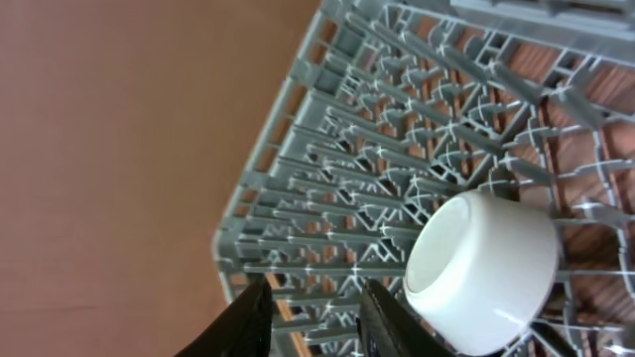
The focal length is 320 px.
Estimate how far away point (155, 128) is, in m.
0.48
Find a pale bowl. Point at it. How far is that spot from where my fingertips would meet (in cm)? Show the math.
Where the fingertips would meet: at (313, 295), depth ≈ 9.5 cm
Pale bowl: at (481, 273), depth ≈ 20.2 cm
Forward = object depth − fingertip depth = 20.2 − 9.5 = 10.7 cm
Right of the fingertips ≈ 10.5 cm
Down from the fingertips ≈ 2.6 cm
Straight-line distance = √(forward² + right² + down²) = √(10.7² + 10.5² + 2.6²) = 15.2 cm
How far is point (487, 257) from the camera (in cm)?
20.2
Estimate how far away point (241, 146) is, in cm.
56.8
